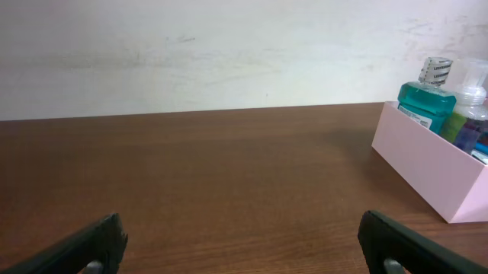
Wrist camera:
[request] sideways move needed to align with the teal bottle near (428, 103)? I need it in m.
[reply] right 0.265
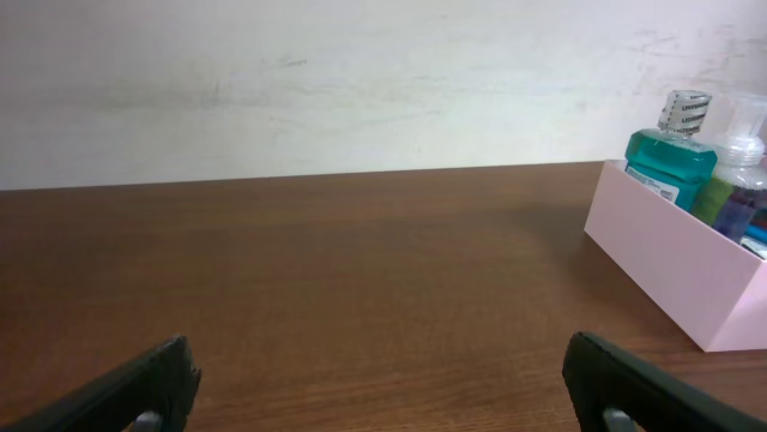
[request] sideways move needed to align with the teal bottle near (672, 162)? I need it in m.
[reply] right 0.265
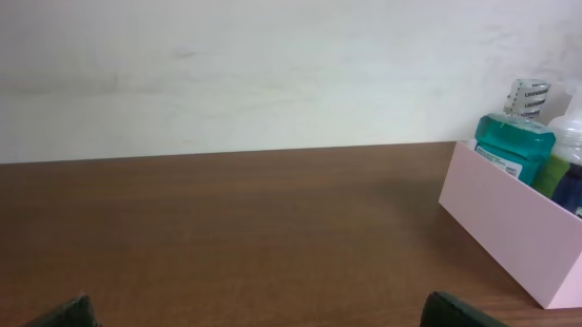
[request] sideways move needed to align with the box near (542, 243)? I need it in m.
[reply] right 0.258
